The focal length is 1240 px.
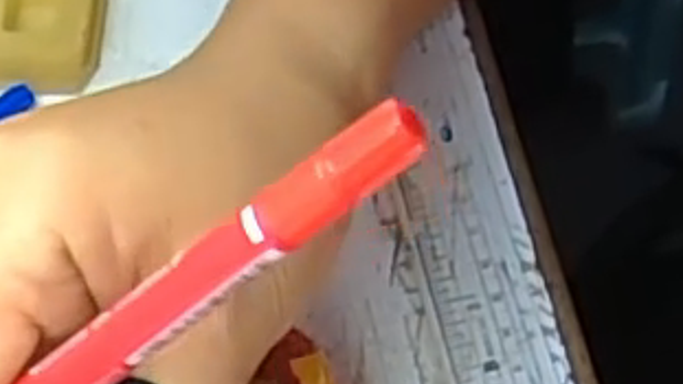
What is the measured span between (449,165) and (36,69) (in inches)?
4.57

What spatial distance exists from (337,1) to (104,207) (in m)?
0.09

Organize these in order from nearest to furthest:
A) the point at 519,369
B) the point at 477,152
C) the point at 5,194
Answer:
the point at 5,194 → the point at 519,369 → the point at 477,152

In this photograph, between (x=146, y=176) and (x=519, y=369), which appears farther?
(x=519, y=369)

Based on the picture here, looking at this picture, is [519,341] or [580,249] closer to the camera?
[519,341]

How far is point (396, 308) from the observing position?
31.9 cm

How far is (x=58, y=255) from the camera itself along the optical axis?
197 mm

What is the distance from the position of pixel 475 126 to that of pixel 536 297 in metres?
0.06

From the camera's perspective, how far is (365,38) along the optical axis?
261 mm

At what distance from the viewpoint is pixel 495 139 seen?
1.133 ft

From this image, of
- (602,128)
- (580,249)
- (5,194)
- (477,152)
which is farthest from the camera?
(602,128)

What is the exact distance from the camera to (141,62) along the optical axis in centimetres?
35.7

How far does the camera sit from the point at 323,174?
6.49 inches

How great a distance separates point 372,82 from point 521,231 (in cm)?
9.0

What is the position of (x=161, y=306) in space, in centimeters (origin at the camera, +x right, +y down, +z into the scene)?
(-2.6, 1.7, 18.2)

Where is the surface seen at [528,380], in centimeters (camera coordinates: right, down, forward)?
(4.7, 4.7, 30.8)

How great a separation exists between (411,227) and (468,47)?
61mm

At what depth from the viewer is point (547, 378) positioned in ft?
1.01

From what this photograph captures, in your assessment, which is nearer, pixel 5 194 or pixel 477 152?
pixel 5 194

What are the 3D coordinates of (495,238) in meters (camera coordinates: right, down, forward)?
(0.041, 0.012, 0.328)

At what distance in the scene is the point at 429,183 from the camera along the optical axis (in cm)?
33.7

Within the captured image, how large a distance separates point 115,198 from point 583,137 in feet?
3.45

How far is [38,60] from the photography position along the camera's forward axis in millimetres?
340
